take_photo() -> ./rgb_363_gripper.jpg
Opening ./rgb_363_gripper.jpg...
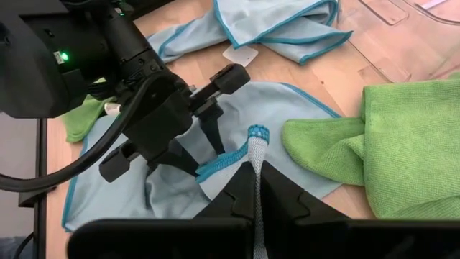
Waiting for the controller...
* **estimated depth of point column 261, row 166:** 0.097 m
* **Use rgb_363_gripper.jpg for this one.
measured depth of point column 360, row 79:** 0.297 m
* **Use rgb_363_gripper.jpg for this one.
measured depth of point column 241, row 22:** 0.333 m
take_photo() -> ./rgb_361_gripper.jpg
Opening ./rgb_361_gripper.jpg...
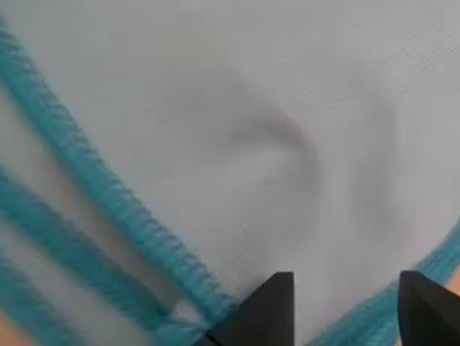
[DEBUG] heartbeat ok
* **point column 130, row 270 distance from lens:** 0.104 m
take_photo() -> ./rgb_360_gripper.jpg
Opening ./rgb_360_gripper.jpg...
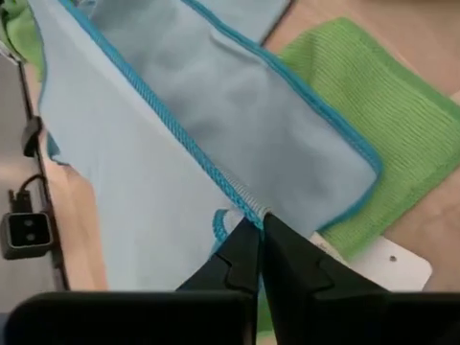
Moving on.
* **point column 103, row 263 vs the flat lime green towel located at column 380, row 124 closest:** the flat lime green towel located at column 380, row 124
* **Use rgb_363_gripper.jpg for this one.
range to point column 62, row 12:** 0.158 m
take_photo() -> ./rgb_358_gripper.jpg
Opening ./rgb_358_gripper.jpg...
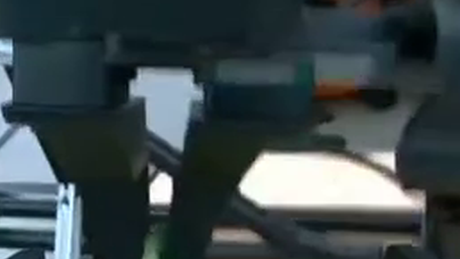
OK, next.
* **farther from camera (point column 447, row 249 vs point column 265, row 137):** point column 447, row 249
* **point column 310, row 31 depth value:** 0.142 m
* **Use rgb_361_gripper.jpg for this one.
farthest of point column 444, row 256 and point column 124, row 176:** point column 444, row 256
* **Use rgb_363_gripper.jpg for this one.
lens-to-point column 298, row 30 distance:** 0.334 m
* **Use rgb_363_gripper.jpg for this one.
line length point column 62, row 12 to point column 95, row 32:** 0.023 m
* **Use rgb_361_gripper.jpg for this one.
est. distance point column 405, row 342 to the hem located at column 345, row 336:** 0.031 m
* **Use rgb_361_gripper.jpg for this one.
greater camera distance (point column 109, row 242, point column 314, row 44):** point column 314, row 44
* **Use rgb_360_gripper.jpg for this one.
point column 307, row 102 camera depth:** 0.187 m
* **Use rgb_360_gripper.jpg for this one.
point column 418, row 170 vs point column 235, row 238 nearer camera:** point column 235, row 238
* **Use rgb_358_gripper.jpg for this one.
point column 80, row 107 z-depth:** 0.124 m
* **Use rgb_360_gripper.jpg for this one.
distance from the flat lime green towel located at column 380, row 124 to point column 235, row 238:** 0.115 m
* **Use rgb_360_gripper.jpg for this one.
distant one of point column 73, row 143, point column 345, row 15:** point column 73, row 143
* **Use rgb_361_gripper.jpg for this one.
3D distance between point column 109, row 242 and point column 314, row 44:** 0.068 m
